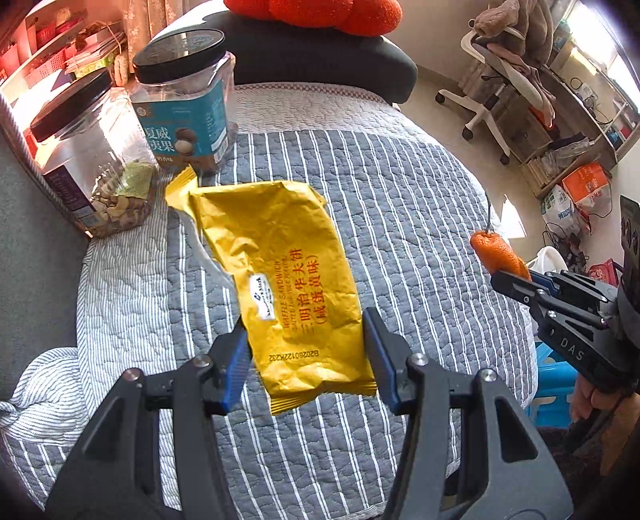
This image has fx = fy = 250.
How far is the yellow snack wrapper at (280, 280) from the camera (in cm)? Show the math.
Real size ~ 5.4 cm
Endpoints: (239, 301), (343, 250)
Apparent size = sqrt((343 - 239)**2 + (301 - 250)**2) = 116 px
Depth = focal length * real size / apparent size = 250 * 5.4 / 116 = 11.6 cm
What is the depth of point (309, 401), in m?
0.108
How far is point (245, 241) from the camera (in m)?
0.115
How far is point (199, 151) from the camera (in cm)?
22.7
